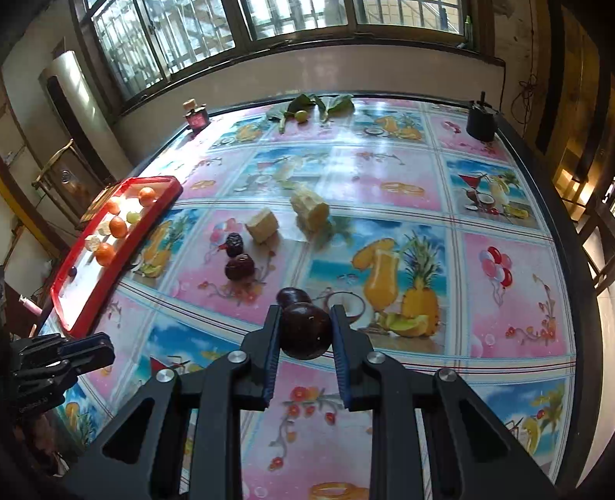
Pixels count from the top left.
> Distance of the point at (476,243) from the lens? Give it in millimetres. Answer in JSON.
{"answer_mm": 196}
> I want to know how far the point at (162,321) is from the camera. Give it in millimetres. Answer in JSON.
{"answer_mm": 208}
> which one closer to camera, the point at (234,241) or the point at (421,395)? Answer in JSON.
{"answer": "point at (421,395)"}
> What's the range from the camera to the point at (295,437)? Give it in millimetres. Answer in JSON.
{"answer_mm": 131}
> Which is nearer to the camera, would you say: the point at (302,73) or the point at (124,141)? Answer in JSON.
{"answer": "point at (302,73)"}
> Kindly provide the distance between the point at (162,321) and the point at (476,243). Give it in millimetres. Answer in JSON.
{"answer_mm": 333}
> What distance is there between the point at (124,141) and the point at (302,73)? Give it in millimetres. Answer in JSON.
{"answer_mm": 1616}
